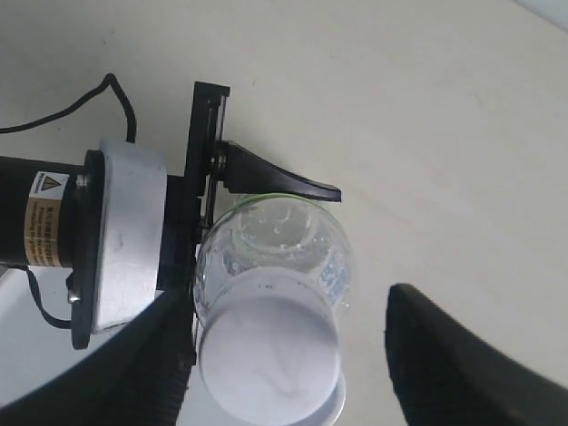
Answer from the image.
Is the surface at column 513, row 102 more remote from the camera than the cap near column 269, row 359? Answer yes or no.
Yes.
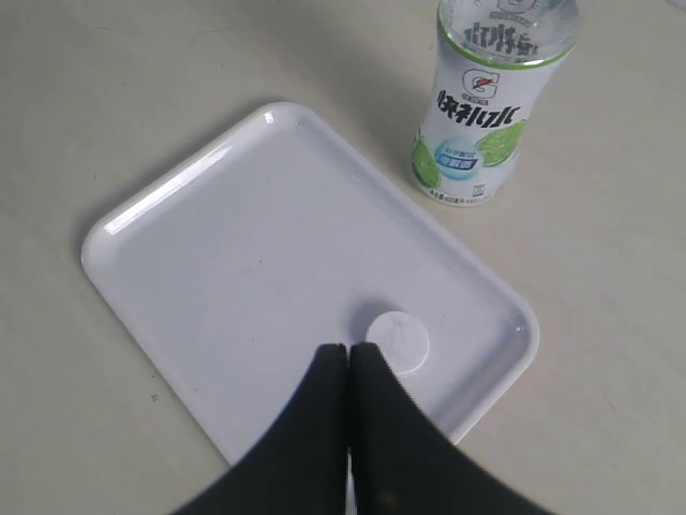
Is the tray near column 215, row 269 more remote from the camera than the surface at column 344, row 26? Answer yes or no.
No.
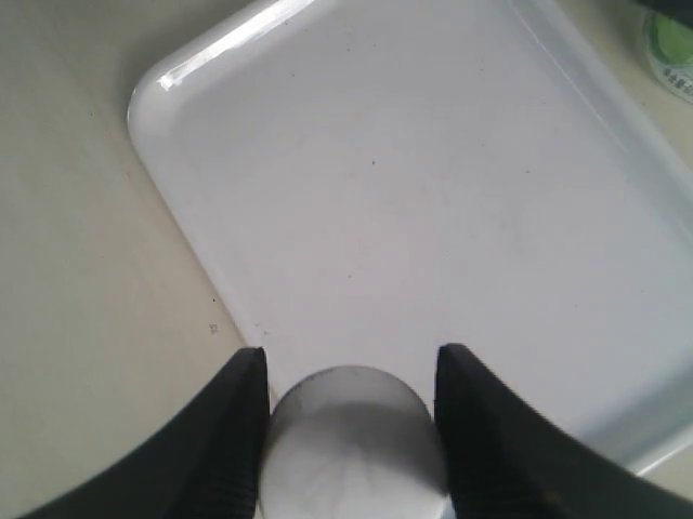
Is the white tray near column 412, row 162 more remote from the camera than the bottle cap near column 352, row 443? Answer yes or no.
Yes.
